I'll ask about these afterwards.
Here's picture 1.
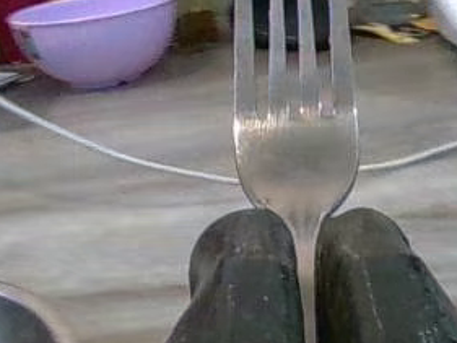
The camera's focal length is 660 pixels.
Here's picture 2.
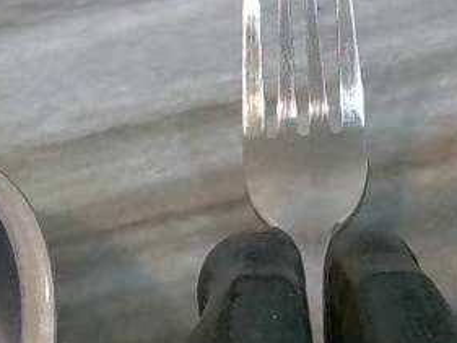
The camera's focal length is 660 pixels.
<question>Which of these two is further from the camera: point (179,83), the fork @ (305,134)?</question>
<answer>Point (179,83)</answer>
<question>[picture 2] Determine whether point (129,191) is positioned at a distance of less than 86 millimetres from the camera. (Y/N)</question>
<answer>N</answer>
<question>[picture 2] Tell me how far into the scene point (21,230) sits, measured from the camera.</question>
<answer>104 millimetres</answer>
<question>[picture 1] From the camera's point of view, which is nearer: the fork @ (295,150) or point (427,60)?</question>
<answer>The fork @ (295,150)</answer>
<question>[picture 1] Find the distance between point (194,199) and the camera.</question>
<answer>334 millimetres</answer>
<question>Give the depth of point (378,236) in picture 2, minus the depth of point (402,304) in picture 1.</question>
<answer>32 millimetres</answer>
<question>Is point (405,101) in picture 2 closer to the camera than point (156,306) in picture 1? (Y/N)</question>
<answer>Y</answer>
